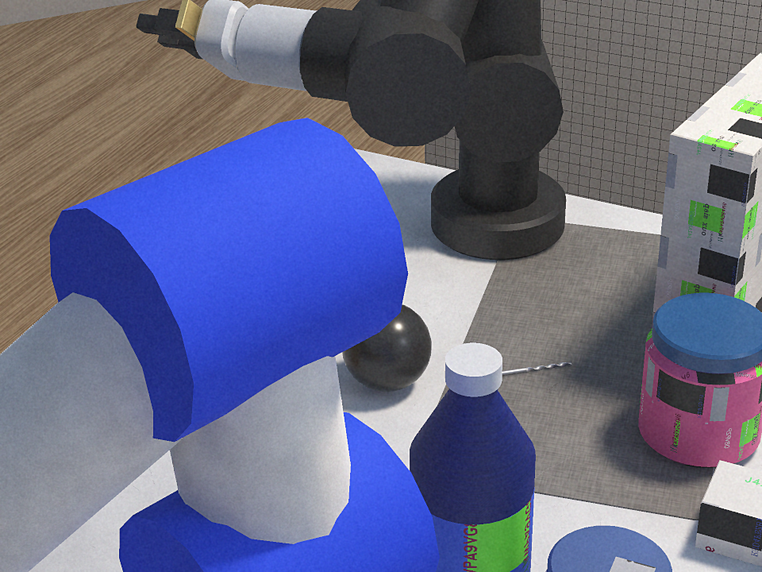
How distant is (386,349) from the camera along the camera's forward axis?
102.4cm

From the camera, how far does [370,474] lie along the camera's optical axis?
0.62 metres

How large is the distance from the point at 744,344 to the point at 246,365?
500 mm

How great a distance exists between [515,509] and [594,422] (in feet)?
0.90

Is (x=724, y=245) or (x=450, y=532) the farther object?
(x=724, y=245)

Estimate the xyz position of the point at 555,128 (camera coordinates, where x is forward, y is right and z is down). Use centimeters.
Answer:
(115.6, 14.1, -12.8)

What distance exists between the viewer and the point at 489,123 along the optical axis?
1151mm

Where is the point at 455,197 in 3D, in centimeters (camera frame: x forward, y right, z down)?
(123.7, 6.4, -7.7)

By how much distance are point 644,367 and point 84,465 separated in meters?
0.52

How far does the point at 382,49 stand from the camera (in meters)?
1.00

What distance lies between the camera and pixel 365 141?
10.572ft

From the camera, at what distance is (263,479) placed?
0.58 m

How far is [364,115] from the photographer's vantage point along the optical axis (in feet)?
3.37

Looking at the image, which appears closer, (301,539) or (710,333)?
(301,539)

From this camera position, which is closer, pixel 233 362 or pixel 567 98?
pixel 233 362

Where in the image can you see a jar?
(703, 380)

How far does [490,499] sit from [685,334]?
25.9 cm

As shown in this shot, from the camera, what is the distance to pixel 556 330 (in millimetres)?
1126
